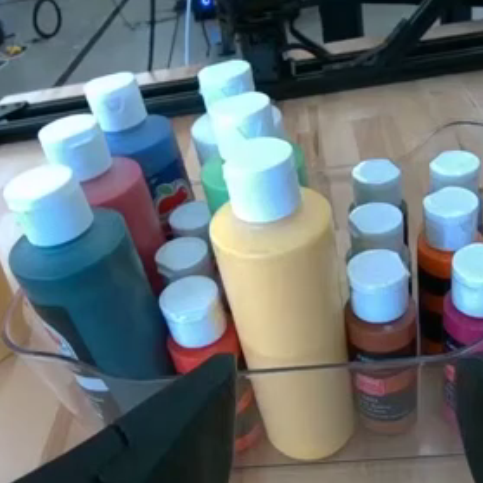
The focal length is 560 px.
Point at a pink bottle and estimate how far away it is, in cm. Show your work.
Location: (73, 142)
Edges: (58, 119), (160, 246)
Apparent span = sqrt((160 - 58)^2 + (246 - 119)^2) = 163 px
True span: about 7.5 cm
Depth = focal length * true span / apparent span = 560 * 7.5 / 163 = 25.8 cm
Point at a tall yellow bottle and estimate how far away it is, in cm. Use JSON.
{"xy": [274, 241], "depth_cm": 20.6}
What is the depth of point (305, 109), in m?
0.637
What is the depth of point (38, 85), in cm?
335.3
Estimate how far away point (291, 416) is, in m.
0.262
